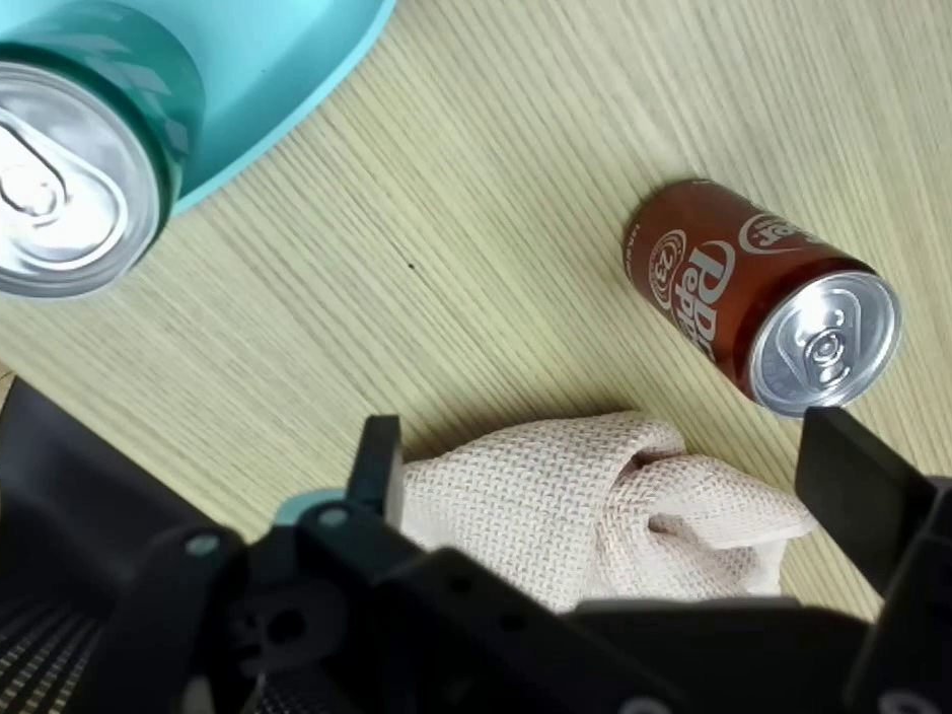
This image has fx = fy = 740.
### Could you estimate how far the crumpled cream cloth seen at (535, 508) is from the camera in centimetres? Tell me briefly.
Looks like 34.0 cm.

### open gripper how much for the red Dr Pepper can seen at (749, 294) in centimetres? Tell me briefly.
Best guess: 5.5 cm.

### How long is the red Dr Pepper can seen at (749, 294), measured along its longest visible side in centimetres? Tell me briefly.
close to 11.5 cm

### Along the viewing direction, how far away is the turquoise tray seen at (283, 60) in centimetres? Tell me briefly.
The camera is 26.3 cm from the turquoise tray seen at (283, 60).

